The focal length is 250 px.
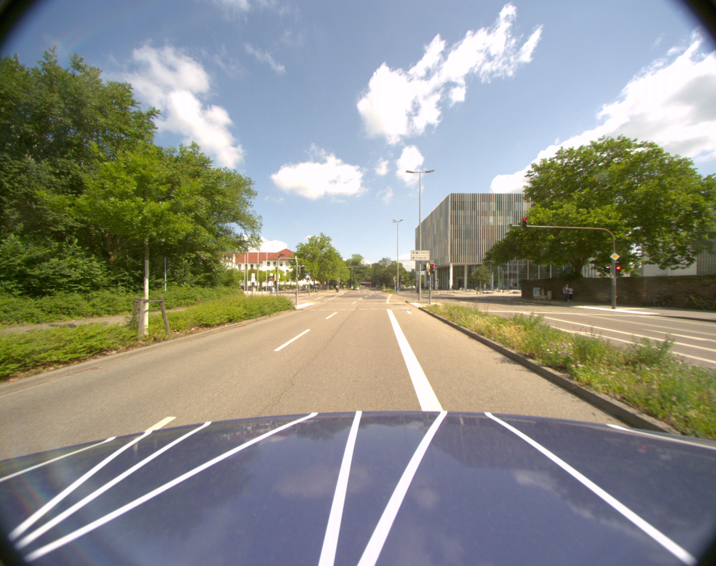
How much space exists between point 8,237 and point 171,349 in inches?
331

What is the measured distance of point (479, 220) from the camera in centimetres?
7208

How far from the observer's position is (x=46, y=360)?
15.5 ft

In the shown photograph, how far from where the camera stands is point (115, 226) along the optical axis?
259 inches

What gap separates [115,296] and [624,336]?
21621 millimetres

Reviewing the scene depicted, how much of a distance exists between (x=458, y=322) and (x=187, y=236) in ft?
27.9

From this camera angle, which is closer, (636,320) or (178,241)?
(178,241)

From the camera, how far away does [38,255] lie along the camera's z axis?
922 cm

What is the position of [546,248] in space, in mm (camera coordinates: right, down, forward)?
(16282, -3204, 21843)

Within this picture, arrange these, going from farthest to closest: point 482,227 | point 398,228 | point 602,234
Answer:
point 482,227 → point 398,228 → point 602,234

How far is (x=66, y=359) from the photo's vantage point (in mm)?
4708

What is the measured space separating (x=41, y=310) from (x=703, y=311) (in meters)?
34.0

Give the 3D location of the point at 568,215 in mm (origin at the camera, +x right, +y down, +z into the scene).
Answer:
(17491, -5822, 21031)

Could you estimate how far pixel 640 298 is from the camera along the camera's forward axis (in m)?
19.6

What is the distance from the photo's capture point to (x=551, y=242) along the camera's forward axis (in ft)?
71.1

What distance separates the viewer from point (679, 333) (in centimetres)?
898

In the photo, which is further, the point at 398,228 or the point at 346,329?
the point at 398,228

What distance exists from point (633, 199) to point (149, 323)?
108 feet

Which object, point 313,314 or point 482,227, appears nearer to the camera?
point 313,314

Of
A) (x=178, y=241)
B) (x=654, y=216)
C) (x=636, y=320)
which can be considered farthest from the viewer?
(x=654, y=216)

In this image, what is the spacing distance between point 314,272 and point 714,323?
148ft

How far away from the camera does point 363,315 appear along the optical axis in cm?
1375

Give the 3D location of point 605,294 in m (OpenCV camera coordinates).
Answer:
(21.84, 0.76, 22.34)
